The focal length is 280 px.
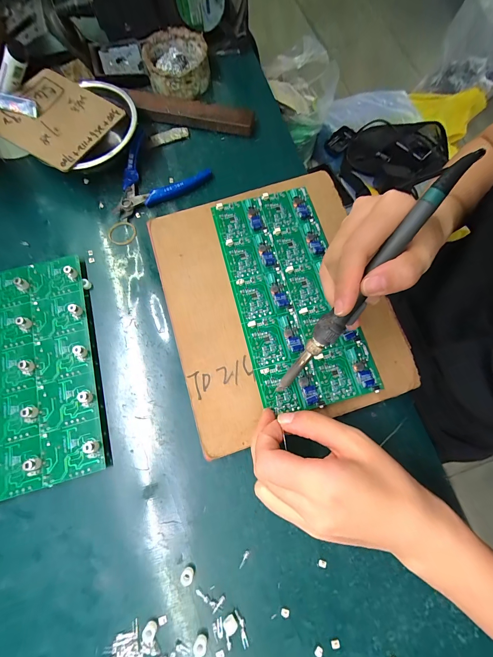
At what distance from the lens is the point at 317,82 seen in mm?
765

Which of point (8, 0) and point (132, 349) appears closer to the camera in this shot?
point (132, 349)

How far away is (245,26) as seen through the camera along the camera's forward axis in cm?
37.7

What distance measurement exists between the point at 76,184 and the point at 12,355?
0.738ft

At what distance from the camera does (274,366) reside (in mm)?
253

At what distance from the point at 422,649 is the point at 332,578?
0.082m

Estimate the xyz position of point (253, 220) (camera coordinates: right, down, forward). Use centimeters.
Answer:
(0.7, -11.2, 29.0)

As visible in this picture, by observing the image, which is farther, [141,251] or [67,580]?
[141,251]

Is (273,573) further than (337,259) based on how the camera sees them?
Yes

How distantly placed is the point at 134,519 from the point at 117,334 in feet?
0.571

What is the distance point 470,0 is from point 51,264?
6.337ft

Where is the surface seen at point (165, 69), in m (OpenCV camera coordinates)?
(-0.111, -0.354, 0.383)

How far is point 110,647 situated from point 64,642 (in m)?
0.038

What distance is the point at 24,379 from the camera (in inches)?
10.71

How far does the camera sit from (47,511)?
0.248 metres

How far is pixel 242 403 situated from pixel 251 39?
0.503m

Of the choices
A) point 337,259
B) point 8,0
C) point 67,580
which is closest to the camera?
point 337,259

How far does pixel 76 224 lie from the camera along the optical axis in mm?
337

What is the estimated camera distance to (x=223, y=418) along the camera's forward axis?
0.830 ft

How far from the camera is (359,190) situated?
736mm

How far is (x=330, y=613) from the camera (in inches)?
8.93

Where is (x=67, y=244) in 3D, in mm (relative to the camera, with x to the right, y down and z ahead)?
(-208, -98, 326)

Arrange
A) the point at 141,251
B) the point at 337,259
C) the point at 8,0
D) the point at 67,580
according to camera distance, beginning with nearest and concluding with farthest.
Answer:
the point at 337,259 < the point at 67,580 < the point at 141,251 < the point at 8,0
